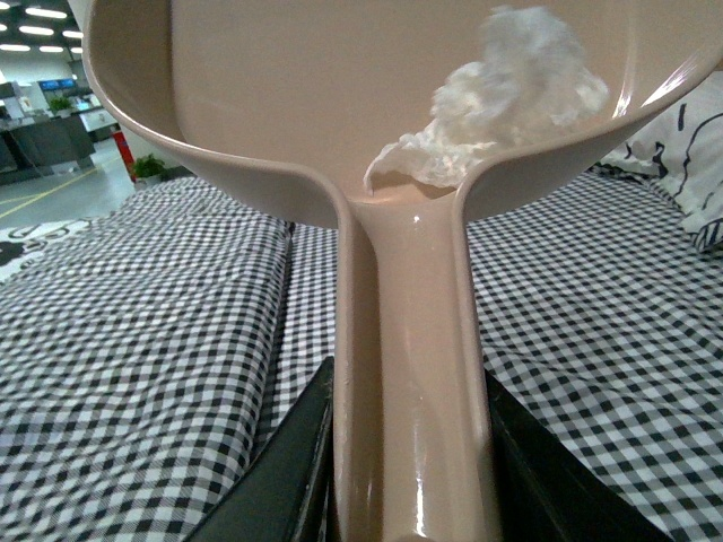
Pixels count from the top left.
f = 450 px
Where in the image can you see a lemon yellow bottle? I can't spot any lemon yellow bottle.
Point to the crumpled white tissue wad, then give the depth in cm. [510, 96], 15.3 centimetres
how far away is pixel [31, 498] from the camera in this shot Maybe 38.0 centimetres.
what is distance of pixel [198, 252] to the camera Somewhere near 83.6 centimetres.
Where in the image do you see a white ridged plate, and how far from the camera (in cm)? No white ridged plate in view, so I can't say.
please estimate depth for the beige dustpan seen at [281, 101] Close to 18.9 centimetres.
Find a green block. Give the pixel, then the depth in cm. I can't tell, because I don't see any green block.
